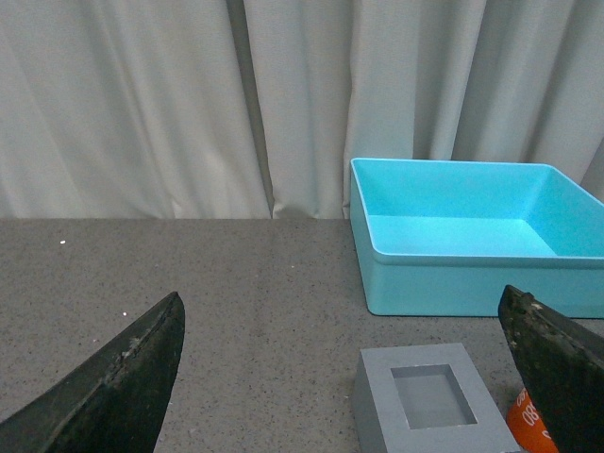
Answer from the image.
The gray cube at x=422, y=398, left of the hand or right of it?
Answer: right
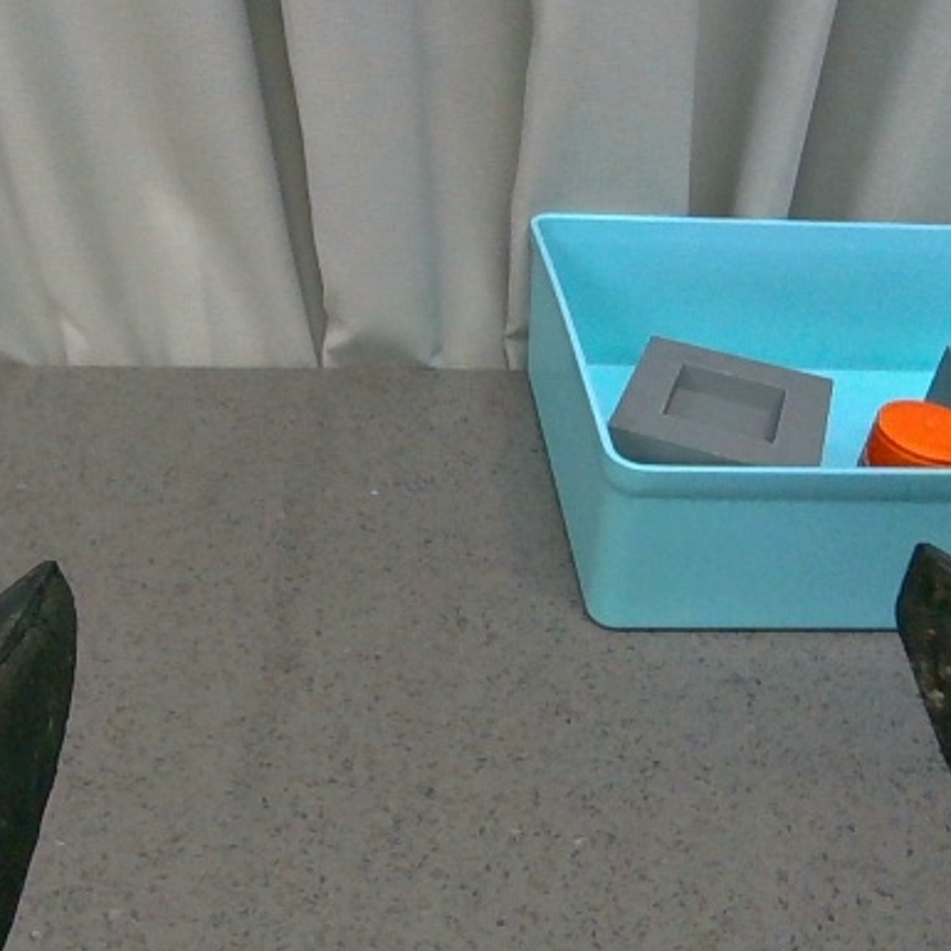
The gray cube at x=697, y=403, left of the hand or right of it?
Answer: right
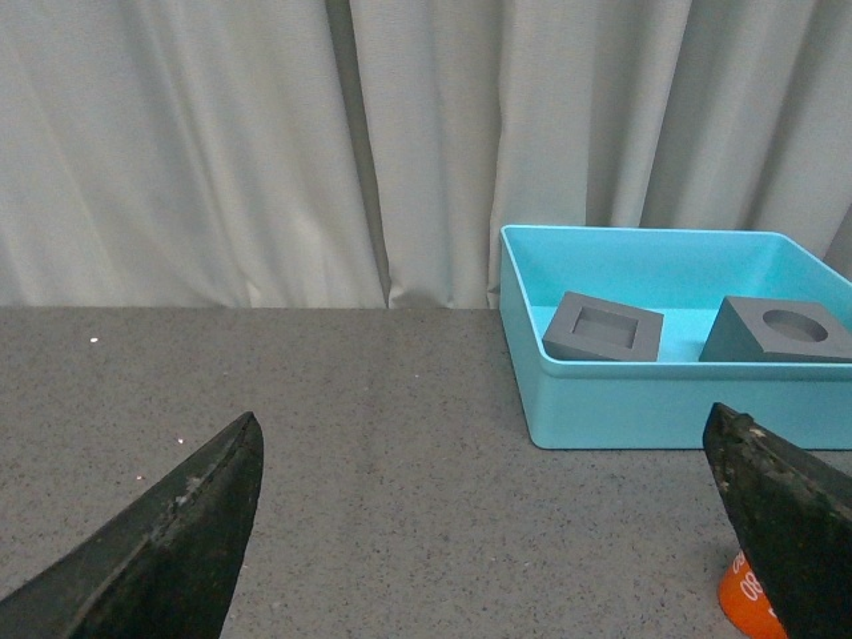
The gray cube at x=599, y=329, left of the hand or right of it?
Answer: right
